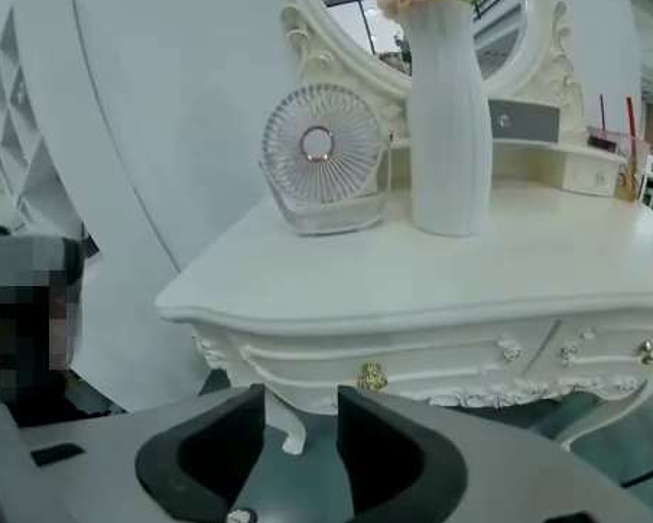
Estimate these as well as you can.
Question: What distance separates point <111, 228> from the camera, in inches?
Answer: 22.4 inches

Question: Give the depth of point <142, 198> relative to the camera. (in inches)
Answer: 26.4 inches

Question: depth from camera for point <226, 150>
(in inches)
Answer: 21.7 inches

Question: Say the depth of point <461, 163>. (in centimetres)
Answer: 20.0 centimetres

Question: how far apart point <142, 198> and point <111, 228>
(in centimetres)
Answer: 17.2 centimetres

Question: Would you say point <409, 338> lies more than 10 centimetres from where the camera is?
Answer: yep

